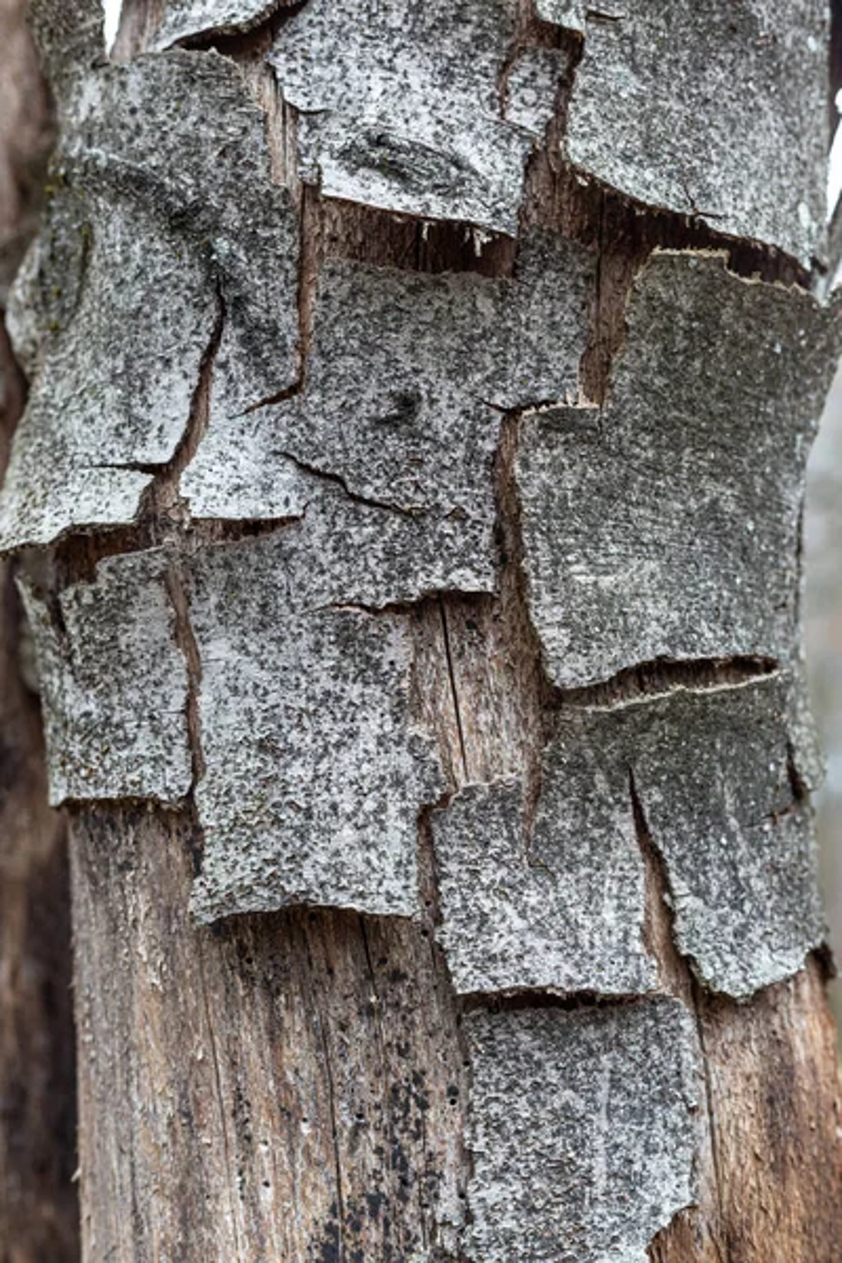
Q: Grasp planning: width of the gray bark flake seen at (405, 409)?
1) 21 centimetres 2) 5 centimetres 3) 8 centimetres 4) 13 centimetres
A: 3)
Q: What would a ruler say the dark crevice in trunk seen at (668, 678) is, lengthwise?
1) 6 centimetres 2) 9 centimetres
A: 1)
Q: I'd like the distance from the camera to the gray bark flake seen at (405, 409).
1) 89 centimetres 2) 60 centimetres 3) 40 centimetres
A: 3)
